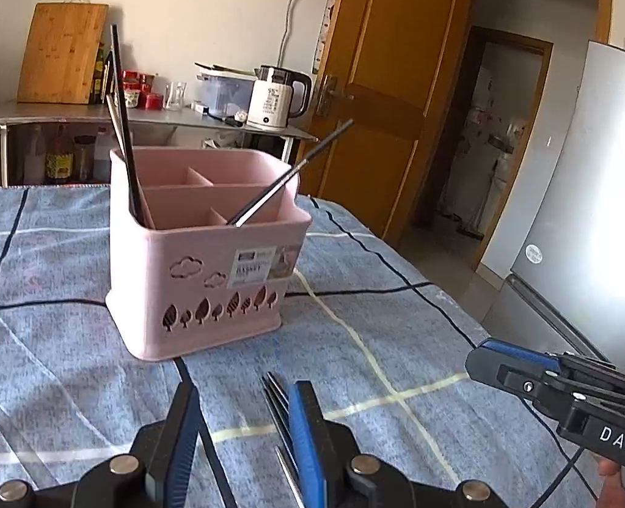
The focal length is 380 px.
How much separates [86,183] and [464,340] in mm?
1467

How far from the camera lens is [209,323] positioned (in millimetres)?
288

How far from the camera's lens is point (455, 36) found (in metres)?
1.614

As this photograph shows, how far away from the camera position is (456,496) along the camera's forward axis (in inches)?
2.62

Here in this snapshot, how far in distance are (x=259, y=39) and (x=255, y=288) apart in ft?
5.258

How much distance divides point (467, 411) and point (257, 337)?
0.693 ft

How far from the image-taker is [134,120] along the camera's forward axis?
1.059 metres

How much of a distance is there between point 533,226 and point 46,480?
3.810ft

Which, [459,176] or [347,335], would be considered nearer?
[347,335]

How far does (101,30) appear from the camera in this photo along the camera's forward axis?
1.113 metres

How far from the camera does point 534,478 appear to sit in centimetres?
25.5

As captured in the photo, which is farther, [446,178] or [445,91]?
[446,178]

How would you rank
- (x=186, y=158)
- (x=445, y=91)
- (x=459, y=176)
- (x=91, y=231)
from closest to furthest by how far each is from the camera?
(x=186, y=158)
(x=91, y=231)
(x=445, y=91)
(x=459, y=176)

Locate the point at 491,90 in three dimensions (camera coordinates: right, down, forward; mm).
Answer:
(1894, -1683, 3297)

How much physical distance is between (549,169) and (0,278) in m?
3.056

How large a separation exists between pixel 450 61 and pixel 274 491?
202.8cm

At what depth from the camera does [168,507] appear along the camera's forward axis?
60 mm

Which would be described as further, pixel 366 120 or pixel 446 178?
pixel 446 178

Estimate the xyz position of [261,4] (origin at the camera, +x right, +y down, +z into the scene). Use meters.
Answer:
(-0.170, -1.152, 1.445)

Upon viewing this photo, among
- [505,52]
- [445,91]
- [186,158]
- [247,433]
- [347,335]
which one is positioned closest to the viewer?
[247,433]

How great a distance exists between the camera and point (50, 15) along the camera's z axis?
38.66 inches

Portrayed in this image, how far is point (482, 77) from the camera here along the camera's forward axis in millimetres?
3147

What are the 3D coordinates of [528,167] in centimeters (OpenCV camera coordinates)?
(169.3, -69.3, 251.3)
